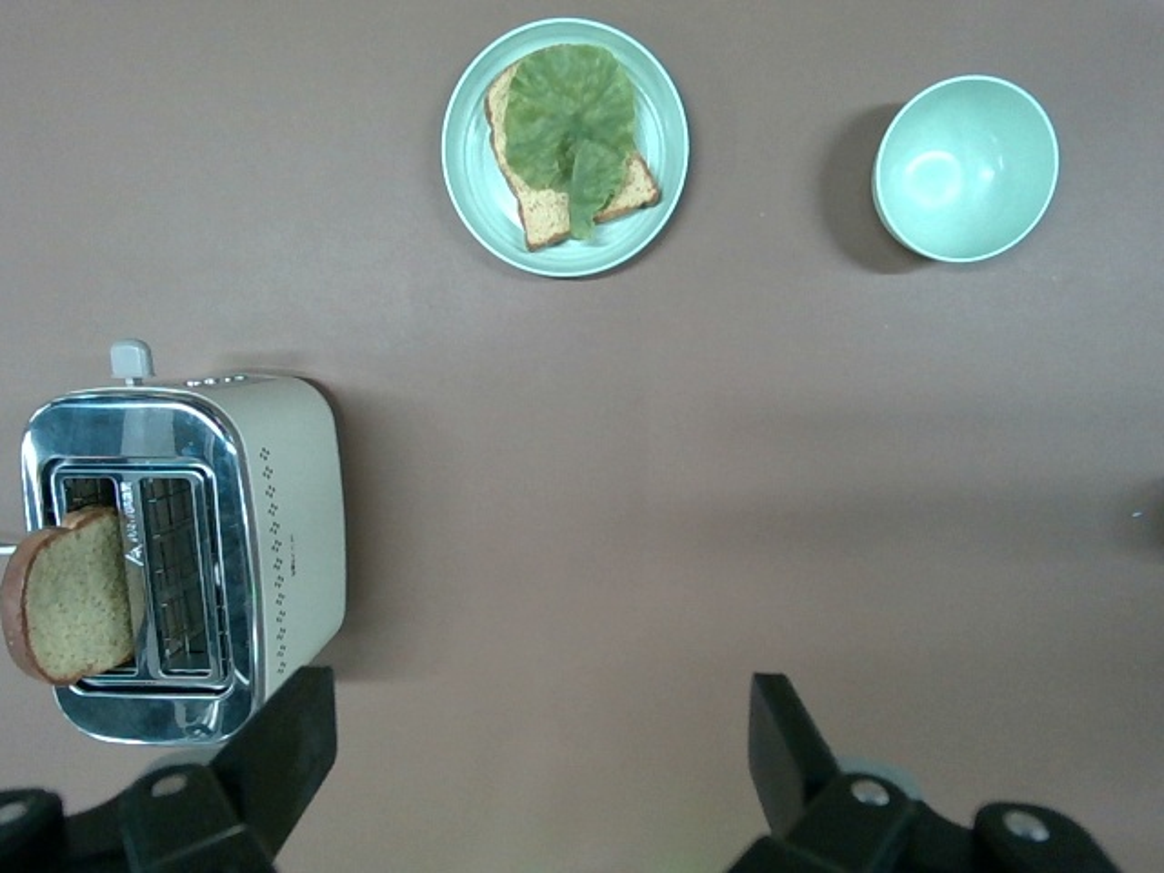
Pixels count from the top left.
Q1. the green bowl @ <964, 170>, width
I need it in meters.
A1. 0.135 m, roughly.

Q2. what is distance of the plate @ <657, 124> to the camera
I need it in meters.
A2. 0.572 m.

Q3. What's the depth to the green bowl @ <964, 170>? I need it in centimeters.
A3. 56.5 cm or so.

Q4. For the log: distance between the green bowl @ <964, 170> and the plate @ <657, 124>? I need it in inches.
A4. They're about 9.9 in apart.

